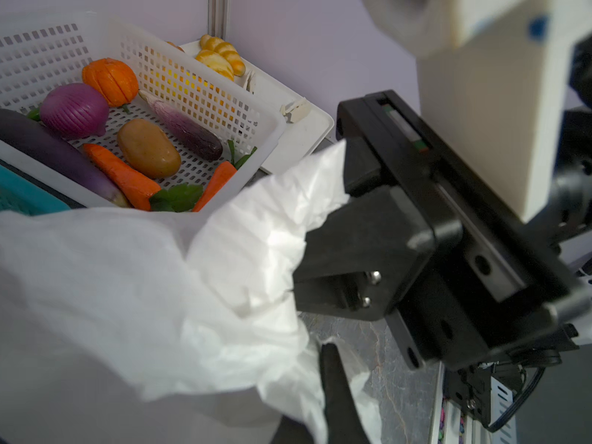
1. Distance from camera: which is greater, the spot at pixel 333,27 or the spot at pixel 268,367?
the spot at pixel 333,27
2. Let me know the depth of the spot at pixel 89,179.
32.0 centimetres
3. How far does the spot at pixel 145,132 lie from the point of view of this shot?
35.6 centimetres
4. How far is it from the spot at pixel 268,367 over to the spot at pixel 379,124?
8.5 centimetres
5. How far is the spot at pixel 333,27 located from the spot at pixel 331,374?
61.1 centimetres
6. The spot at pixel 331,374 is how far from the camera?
7.5 centimetres
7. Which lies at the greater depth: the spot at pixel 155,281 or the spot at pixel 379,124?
the spot at pixel 379,124
